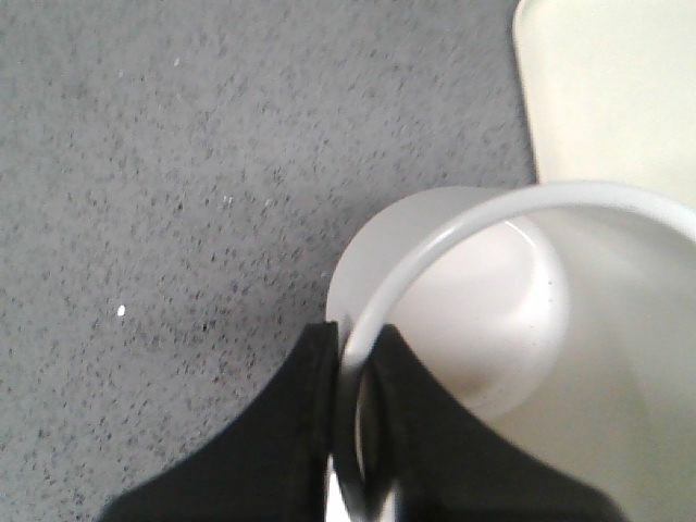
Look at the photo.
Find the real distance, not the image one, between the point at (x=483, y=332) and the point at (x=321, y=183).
Looks like 0.158 m.
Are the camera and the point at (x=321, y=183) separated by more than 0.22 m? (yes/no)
yes
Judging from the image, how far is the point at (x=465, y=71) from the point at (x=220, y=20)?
0.159 m or so.
